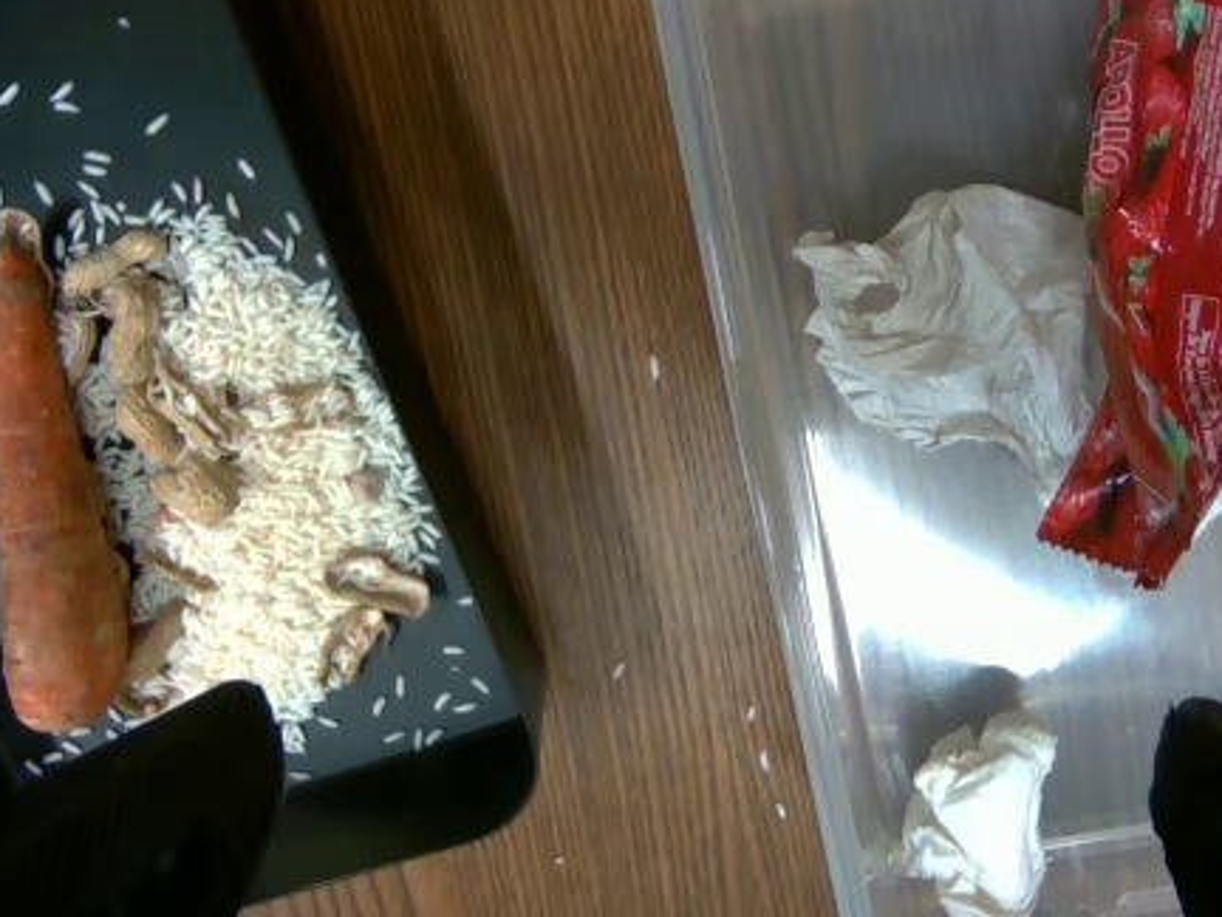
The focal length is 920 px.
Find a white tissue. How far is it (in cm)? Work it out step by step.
Position in the image: (974, 847)
Edge pixels: (910, 807), (1037, 817)
Apparent size = sqrt((1037 - 910)**2 + (817 - 807)**2) = 127 px
Actual size ~ 3.3 cm
Distance = focal length * actual size / apparent size = 920 * 3.3 / 127 = 23.9 cm
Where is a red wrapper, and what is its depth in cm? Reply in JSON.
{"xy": [1217, 97], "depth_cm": 19.3}
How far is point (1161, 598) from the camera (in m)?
0.258
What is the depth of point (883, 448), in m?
0.252
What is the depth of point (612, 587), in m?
0.263
